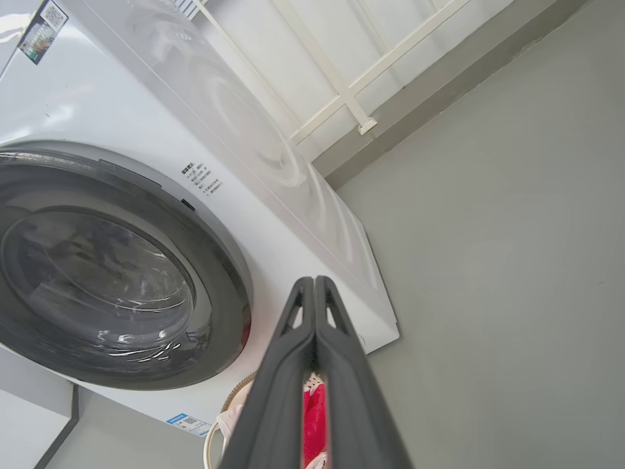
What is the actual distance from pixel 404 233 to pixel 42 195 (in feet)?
2.492

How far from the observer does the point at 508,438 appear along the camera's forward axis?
42.7cm

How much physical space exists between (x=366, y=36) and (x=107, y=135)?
3.335 feet

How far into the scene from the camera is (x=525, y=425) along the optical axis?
423mm

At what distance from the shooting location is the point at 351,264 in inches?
23.76

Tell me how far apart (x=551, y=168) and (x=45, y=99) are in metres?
0.885

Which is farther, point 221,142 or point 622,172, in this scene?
point 622,172

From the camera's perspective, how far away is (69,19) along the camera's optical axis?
0.325 meters

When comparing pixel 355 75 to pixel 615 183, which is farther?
pixel 355 75

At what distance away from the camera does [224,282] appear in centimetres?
46.9

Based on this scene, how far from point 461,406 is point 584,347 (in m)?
0.192

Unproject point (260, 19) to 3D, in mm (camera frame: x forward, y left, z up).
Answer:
(1020, 170, 702)

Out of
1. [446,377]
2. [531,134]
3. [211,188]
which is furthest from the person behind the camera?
[531,134]

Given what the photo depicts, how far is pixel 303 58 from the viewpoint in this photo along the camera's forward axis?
43.63 inches

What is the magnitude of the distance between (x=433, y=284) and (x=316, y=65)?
0.855 metres

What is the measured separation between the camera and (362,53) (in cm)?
113.8

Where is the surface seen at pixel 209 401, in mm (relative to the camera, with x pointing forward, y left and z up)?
(717, 235, -383)

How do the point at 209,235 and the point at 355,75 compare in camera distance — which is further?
the point at 355,75

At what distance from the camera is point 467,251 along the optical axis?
2.266ft

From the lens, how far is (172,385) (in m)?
0.623

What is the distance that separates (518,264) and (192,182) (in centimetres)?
57.8

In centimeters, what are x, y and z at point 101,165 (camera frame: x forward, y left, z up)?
(36.5, 25.0, 8.1)

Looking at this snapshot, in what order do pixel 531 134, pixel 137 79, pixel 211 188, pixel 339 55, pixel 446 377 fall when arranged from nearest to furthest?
1. pixel 137 79
2. pixel 211 188
3. pixel 446 377
4. pixel 531 134
5. pixel 339 55
